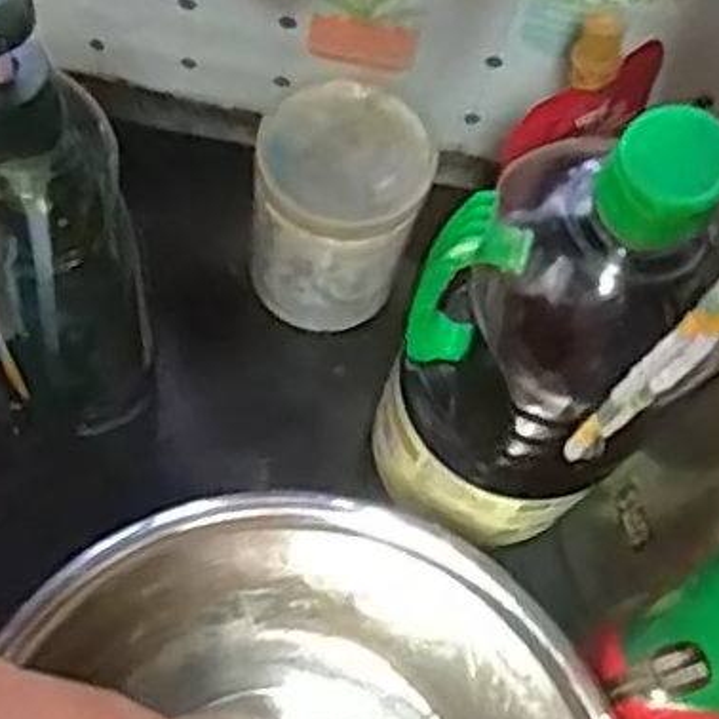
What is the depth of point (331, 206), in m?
0.530
